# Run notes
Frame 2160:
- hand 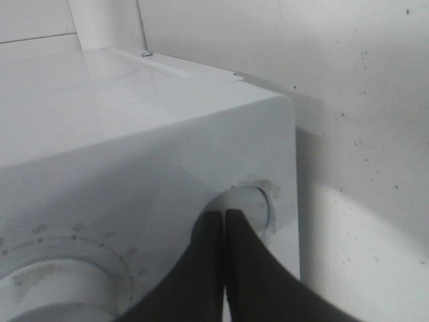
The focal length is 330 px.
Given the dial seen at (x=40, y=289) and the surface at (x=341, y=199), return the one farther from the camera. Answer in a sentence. The surface at (x=341, y=199) is deeper.
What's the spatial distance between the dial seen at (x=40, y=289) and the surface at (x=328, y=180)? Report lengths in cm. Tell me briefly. Somewhere around 10.5 cm.
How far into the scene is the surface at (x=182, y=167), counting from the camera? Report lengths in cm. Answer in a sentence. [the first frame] It's 10.4 cm away.
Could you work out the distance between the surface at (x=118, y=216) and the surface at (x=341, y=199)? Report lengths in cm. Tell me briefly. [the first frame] Somewhere around 8.5 cm.
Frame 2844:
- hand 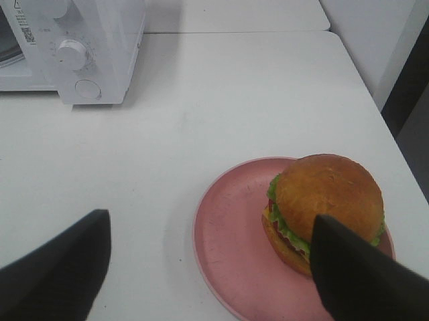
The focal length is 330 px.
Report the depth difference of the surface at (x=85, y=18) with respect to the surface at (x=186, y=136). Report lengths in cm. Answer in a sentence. I'd say -7.0 cm.
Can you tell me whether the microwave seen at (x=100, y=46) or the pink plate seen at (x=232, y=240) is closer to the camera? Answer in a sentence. The pink plate sits closer.
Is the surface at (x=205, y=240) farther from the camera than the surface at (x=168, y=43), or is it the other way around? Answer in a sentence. The surface at (x=168, y=43) lies farther out.
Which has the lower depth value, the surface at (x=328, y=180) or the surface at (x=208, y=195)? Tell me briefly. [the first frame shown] Going with the surface at (x=208, y=195).
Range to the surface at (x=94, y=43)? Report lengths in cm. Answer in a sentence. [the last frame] It's roughly 44.4 cm from the lens.
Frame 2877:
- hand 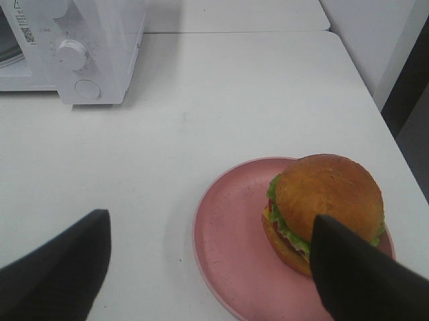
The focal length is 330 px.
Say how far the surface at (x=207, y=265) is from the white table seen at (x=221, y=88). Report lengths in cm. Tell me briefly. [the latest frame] Roughly 31.3 cm.
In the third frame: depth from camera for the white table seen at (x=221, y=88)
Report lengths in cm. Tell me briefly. 56.2 cm or so.
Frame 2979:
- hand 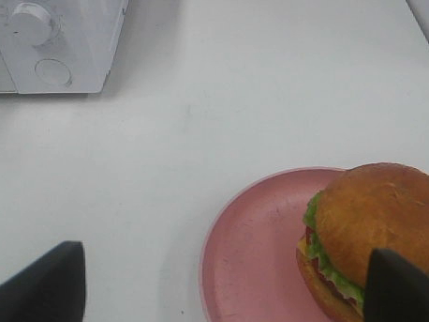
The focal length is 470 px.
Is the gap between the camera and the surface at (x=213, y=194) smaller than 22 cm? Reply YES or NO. NO
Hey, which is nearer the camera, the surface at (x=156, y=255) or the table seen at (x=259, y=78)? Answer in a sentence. That's the surface at (x=156, y=255).
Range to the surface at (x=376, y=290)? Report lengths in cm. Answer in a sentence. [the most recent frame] The surface at (x=376, y=290) sits about 11.9 cm away.
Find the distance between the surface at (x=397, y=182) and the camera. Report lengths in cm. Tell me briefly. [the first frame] Maybe 10.6 cm.
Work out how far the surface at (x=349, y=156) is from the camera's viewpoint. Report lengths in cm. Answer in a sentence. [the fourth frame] Its depth is about 45.9 cm.
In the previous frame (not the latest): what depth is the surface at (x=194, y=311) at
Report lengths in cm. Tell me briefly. About 32.4 cm from the camera.
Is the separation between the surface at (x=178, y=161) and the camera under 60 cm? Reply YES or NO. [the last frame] YES
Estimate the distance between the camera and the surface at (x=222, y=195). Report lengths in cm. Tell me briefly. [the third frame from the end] Roughly 39.4 cm from the viewpoint.
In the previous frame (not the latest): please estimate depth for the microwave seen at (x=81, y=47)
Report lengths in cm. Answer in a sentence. The camera is 44.3 cm from the microwave seen at (x=81, y=47).
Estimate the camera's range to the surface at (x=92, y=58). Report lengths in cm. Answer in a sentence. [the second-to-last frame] I'd say 45.8 cm.
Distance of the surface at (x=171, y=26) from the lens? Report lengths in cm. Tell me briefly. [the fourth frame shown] Around 63.2 cm.
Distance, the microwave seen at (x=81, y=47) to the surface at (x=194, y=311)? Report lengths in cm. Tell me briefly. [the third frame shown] Roughly 34.9 cm in a straight line.
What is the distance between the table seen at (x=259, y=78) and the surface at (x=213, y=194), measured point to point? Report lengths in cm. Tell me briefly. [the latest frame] Just about 17.7 cm.
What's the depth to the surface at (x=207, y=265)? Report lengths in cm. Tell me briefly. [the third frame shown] Maybe 34.2 cm.
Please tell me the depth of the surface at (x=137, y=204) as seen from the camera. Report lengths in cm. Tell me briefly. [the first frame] Depth: 10.0 cm.
